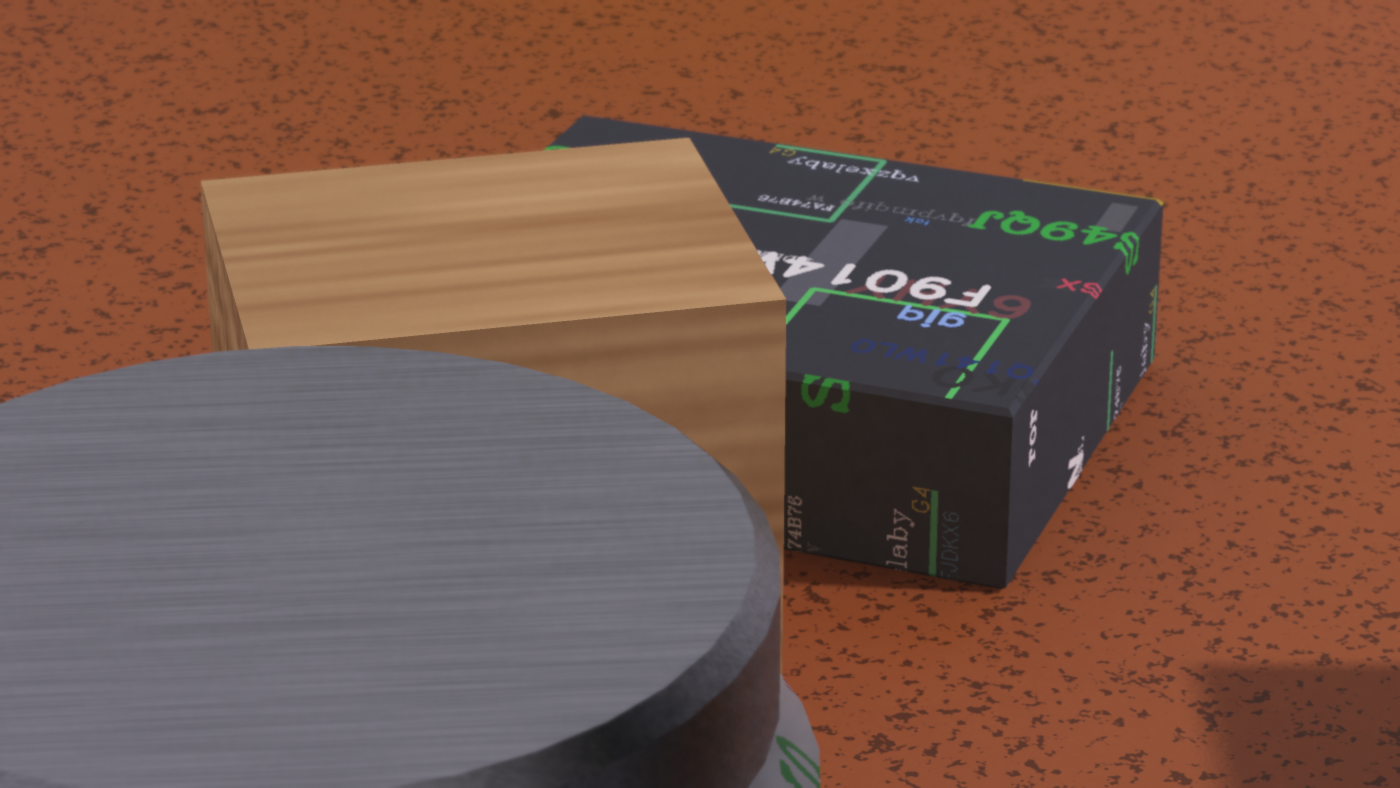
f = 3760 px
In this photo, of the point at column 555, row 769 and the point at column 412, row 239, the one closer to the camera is the point at column 555, row 769.
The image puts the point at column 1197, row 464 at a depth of 20.0 in.
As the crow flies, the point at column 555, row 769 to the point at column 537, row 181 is 7.4 in.
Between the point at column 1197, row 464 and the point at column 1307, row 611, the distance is 1.6 in.
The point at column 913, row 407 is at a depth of 18.5 in.
